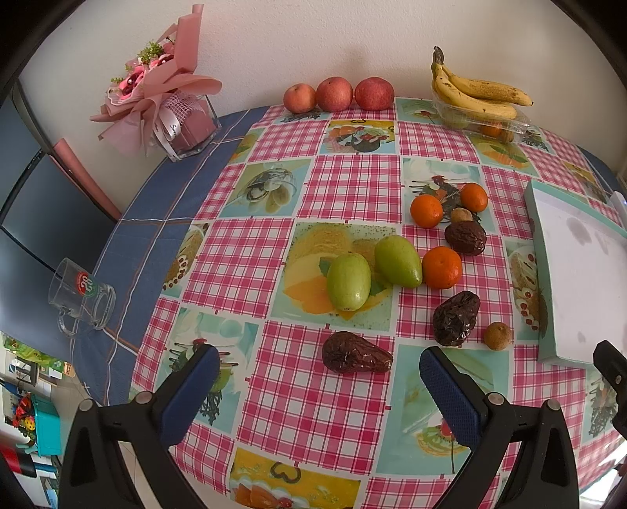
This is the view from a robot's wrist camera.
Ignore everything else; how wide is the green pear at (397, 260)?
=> Somewhere near 3.9 cm.
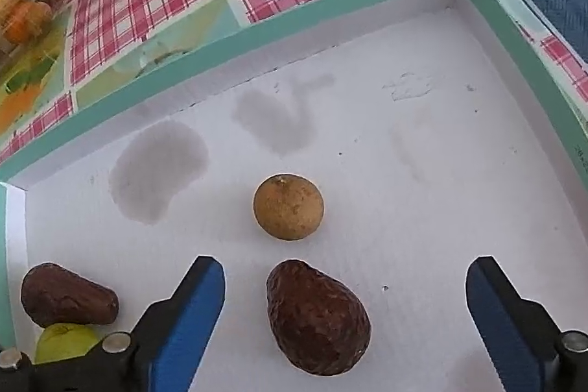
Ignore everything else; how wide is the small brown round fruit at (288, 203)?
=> Somewhere near 2.6 cm.
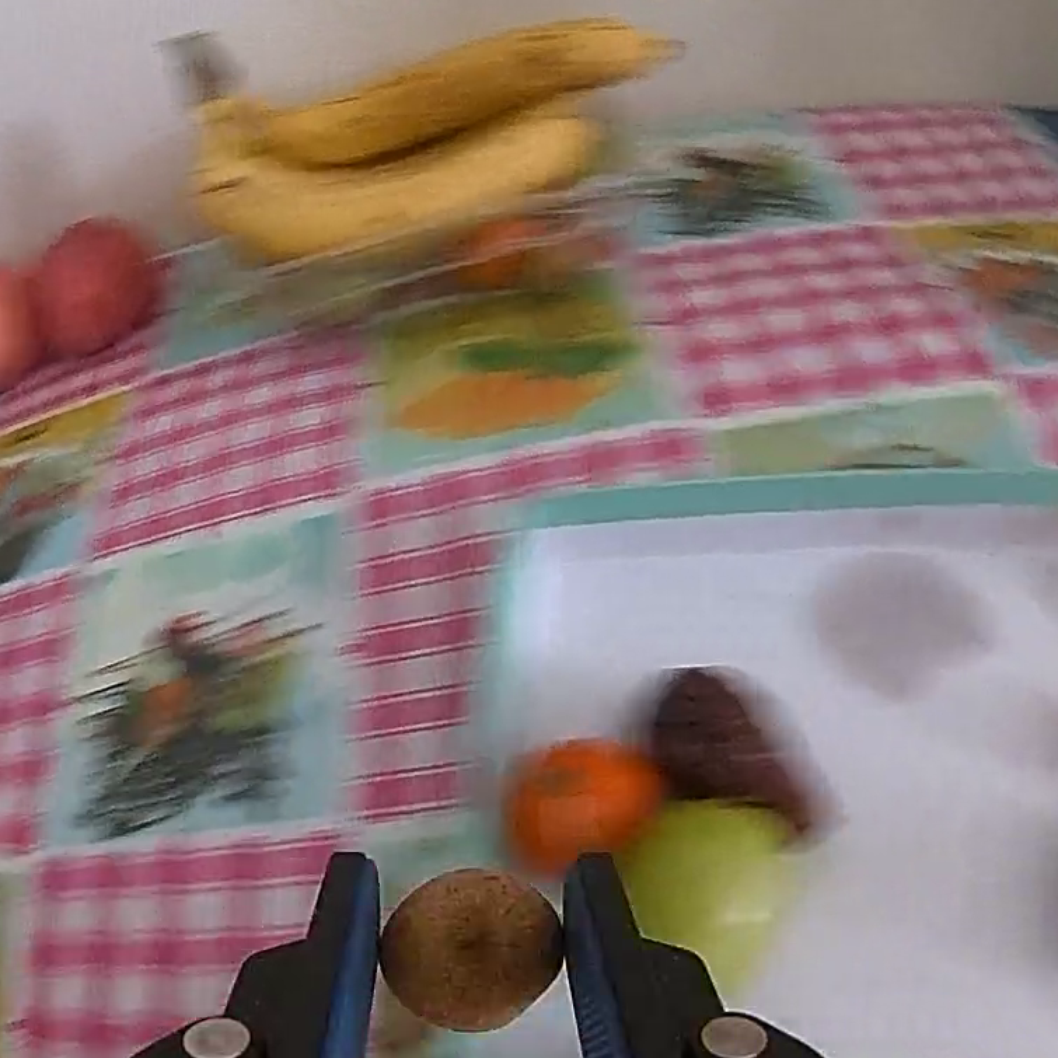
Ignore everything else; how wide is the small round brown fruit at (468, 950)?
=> Somewhere near 2.5 cm.
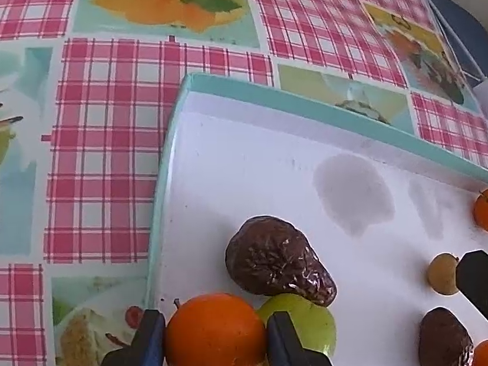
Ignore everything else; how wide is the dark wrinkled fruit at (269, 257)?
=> Somewhere near 2.9 cm.
